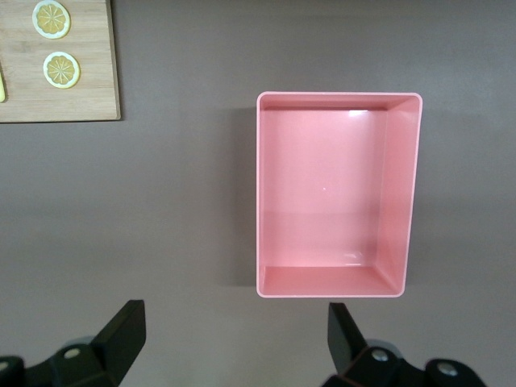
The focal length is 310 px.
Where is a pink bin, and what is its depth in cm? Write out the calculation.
Position in the image: (337, 152)
Edge pixels: (257, 194), (413, 195)
Size in the image = sqrt((413 - 257)^2 + (195 - 194)^2) = 156 px
Actual size: about 25.8 cm
Distance = focal length * actual size / size in the image = 310 * 25.8 / 156 = 51.3 cm
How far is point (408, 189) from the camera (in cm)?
47.7
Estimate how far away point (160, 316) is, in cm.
62.1
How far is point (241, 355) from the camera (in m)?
0.639
